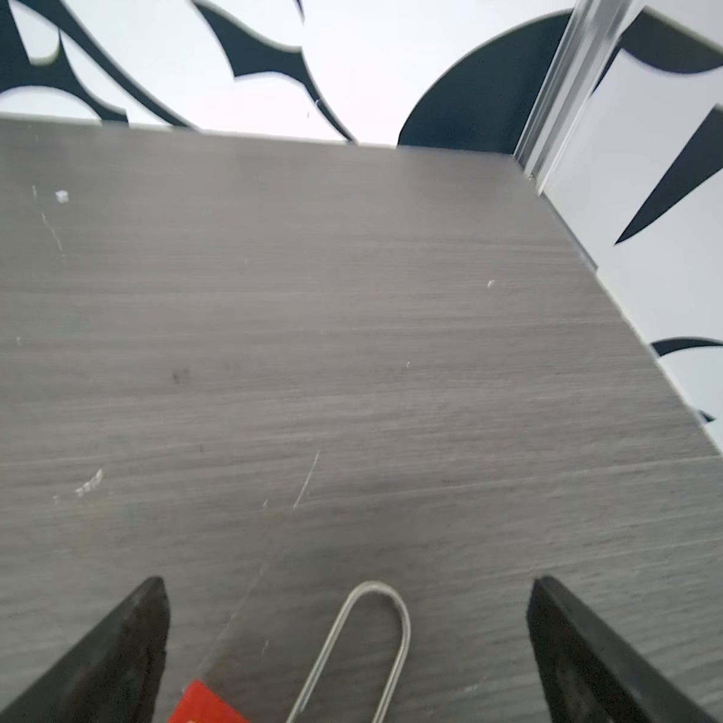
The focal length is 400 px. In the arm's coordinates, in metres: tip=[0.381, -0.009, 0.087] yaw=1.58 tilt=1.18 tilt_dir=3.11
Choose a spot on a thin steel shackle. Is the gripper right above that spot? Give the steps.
Thin steel shackle: pixel (373, 585)
Spot straight below the gripper: (328, 650)
Offset right in the picture: about 0.017 m
Offset up in the picture: about 0.020 m
Picture right, in the arm's axes = (cos(yaw), sin(yaw)) = (cos(1.58), sin(1.58)) = (-0.009, 1.000)
Picture up, in the arm's axes = (-sin(yaw), cos(yaw)) = (-1.000, -0.009)
Move = offset right * picture right + offset up * picture up = 0.017 * (-0.009, 1.000) + 0.020 * (-1.000, -0.009) = (-0.020, 0.017) m
Target = tip + move = (0.381, -0.009) + (-0.020, 0.017) = (0.361, 0.008) m
Distance to move = sqrt((-0.020)^2 + 0.017^2) = 0.026 m
Lined up (within 0.02 m)? 0.026 >= 0.02, so no
